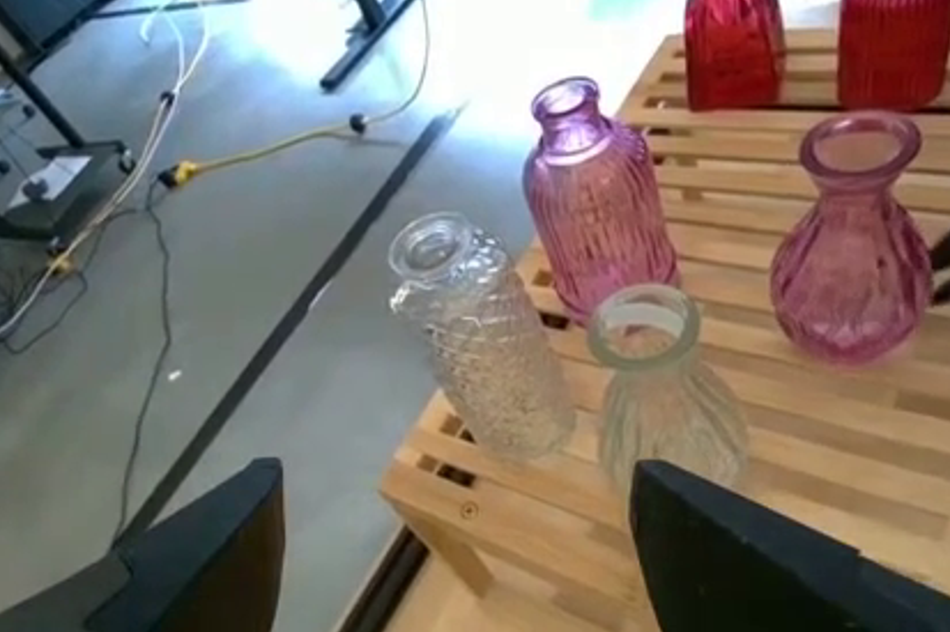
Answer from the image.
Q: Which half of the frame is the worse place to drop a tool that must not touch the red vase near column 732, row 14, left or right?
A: right
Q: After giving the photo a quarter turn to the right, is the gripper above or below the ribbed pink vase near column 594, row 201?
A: above
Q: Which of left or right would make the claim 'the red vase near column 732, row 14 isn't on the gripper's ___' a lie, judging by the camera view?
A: right
